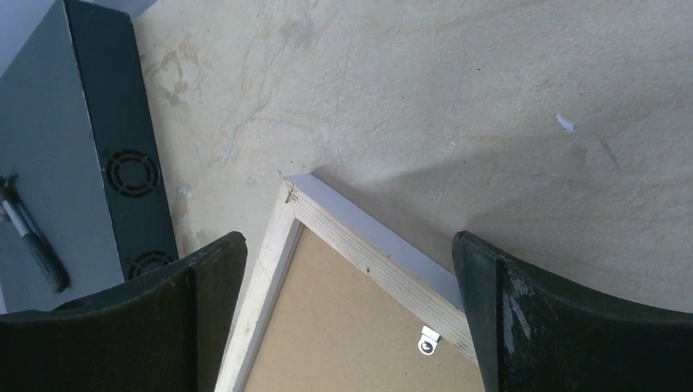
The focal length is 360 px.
Q: Report the depth value at the brown backing board near 342,334. Round it. Don't use digits.
A: twenty centimetres
